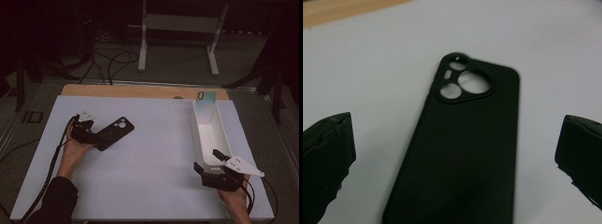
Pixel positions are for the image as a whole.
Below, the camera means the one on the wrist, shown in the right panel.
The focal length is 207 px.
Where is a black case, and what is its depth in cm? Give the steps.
Location: (462, 146)
Opposite edges: (411, 139), (516, 144)
Size in the image = sqrt((516 - 411)^2 + (144 - 139)^2) = 105 px
Physical size ≈ 7.7 cm
Depth = focal length * physical size / size in the image = 207 * 7.7 / 105 = 15.2 cm
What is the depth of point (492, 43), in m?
0.231
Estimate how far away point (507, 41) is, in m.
0.236
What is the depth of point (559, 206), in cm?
13.9
